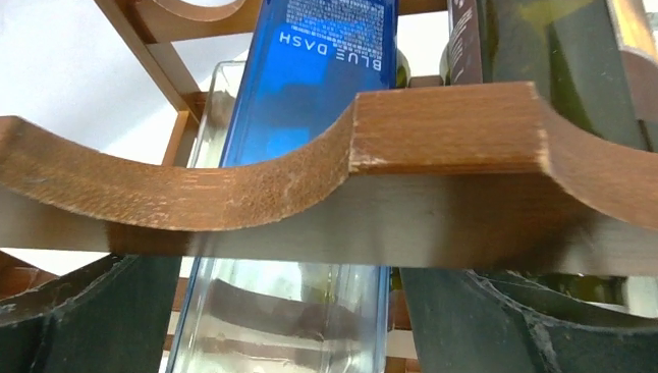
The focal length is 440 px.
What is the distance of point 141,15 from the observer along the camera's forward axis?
29.2 cm

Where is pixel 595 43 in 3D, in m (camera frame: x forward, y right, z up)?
(0.153, 0.089, 0.048)

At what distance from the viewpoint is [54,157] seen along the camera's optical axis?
3.43 inches

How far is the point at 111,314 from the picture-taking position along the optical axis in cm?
8.8

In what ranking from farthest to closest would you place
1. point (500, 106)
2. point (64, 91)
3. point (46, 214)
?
point (64, 91)
point (46, 214)
point (500, 106)

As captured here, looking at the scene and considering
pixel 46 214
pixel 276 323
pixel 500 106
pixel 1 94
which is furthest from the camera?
pixel 1 94

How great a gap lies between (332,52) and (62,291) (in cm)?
12.6

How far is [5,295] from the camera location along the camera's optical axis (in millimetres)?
195

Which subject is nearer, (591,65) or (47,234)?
(47,234)

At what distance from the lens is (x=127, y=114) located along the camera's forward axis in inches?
17.93

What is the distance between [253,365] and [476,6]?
0.529 feet

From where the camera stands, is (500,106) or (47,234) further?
(47,234)

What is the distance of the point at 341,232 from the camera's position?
0.08 metres

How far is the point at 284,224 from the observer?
79mm

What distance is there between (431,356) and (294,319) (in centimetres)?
3.7

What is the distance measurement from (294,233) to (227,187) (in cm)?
1.8

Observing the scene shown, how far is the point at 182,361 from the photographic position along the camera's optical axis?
116 mm

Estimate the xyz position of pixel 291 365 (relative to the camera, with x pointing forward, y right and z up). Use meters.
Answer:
(0.120, -0.010, -0.049)

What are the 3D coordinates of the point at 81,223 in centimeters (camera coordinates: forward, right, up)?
(8.9, -5.2, -0.8)

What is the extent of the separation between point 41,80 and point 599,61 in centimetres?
44.3

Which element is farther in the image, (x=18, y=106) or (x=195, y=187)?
(x=18, y=106)

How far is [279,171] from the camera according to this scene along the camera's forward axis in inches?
3.28

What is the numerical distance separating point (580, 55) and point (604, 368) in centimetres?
12.8
